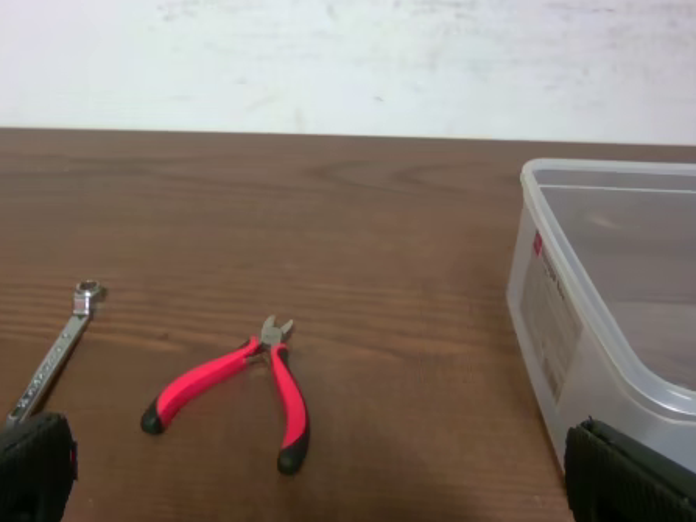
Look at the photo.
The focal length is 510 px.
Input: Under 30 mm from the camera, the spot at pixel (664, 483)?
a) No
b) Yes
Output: a) No
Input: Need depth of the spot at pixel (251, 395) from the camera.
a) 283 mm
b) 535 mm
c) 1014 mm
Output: a) 283 mm
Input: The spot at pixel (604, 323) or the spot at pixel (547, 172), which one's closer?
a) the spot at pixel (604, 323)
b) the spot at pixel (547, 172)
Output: a) the spot at pixel (604, 323)
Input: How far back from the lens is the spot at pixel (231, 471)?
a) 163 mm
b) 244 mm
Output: b) 244 mm
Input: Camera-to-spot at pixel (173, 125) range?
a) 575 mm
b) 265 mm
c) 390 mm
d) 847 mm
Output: a) 575 mm
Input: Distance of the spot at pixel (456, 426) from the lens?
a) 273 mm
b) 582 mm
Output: a) 273 mm
